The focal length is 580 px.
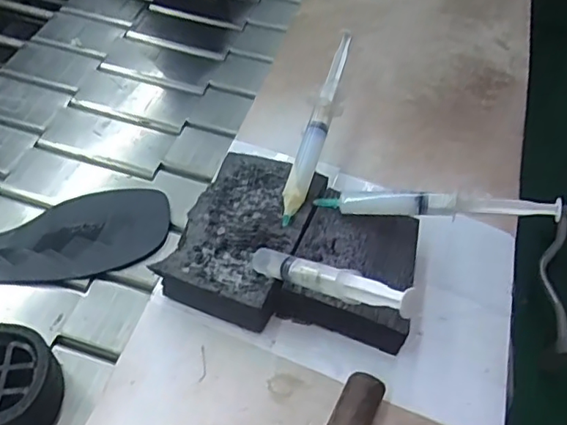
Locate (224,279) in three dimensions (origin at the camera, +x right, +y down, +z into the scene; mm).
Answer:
(-39, 45, 386)

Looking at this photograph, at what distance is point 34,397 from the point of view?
1.226ft

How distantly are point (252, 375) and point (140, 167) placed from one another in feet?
0.850

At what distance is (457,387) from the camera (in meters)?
0.382

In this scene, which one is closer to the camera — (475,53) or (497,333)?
(497,333)

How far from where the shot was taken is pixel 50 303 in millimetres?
460

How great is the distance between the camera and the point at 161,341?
38.1cm

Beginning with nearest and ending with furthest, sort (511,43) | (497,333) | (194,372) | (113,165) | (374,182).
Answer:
(194,372), (497,333), (374,182), (113,165), (511,43)

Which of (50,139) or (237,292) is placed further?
(50,139)

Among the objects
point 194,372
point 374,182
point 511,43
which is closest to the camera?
point 194,372

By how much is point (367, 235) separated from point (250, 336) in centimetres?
10.9

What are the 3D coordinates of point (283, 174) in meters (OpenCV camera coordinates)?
(0.000, -0.029, 0.443)

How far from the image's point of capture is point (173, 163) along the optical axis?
0.557 m

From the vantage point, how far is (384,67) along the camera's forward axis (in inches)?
22.48

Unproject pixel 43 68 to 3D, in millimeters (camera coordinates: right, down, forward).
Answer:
(-264, -158, 634)

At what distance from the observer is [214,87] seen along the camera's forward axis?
63.4 centimetres

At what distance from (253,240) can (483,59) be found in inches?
13.71

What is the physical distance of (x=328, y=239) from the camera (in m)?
0.408

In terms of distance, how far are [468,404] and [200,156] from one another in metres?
0.331

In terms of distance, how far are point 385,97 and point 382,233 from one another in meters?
0.179

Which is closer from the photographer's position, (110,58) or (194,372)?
(194,372)

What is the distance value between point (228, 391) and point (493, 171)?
0.324 m

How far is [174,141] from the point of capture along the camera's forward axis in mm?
575
